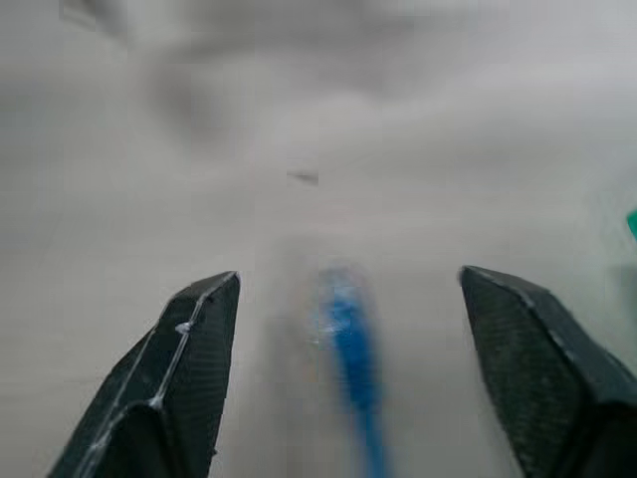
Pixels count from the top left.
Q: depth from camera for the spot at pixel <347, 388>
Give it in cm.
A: 10.8 centimeters
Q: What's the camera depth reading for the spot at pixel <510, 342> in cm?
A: 7.5 centimeters
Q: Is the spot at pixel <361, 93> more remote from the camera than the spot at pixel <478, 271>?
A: Yes
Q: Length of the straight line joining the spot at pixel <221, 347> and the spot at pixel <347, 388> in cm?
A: 4.2 centimeters
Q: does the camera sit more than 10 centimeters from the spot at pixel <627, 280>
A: Yes
